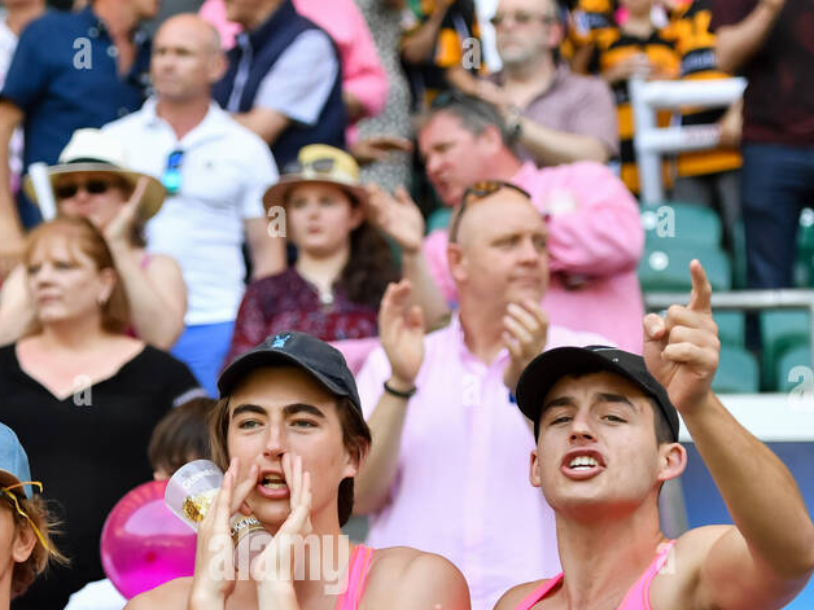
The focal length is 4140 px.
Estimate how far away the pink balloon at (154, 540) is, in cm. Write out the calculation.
Endpoints: (130, 491), (167, 582)
Real size ≈ 21.5 cm
Size in the image = √((167 - 130)² + (582 - 491)²) = 98 px
Depth = focal length · real size / size in the image = 4140 · 21.5 / 98 = 908.3 cm
